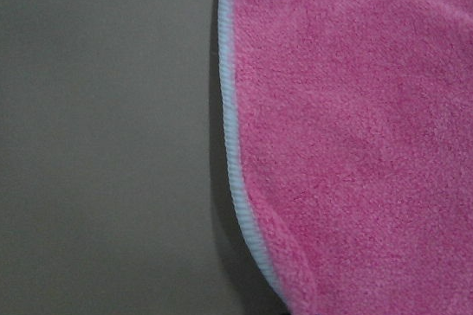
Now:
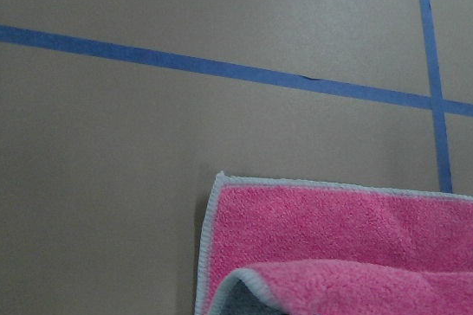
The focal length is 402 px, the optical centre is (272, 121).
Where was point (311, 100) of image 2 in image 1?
out of view
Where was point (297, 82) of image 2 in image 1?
out of view
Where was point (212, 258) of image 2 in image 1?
out of view
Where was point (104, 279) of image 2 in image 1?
out of view
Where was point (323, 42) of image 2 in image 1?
out of view
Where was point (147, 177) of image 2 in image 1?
out of view
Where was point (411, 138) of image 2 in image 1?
out of view
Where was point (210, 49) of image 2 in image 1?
out of view
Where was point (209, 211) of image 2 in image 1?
out of view
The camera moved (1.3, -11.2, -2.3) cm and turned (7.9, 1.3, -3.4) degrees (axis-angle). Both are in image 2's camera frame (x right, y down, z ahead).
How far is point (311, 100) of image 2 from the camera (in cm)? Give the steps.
In image 1: out of view, so can't triangulate
Depth by eye ≈ 26.3 cm
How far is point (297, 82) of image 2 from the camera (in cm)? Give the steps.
In image 1: out of view, so can't triangulate
Depth by eye ≈ 26.4 cm
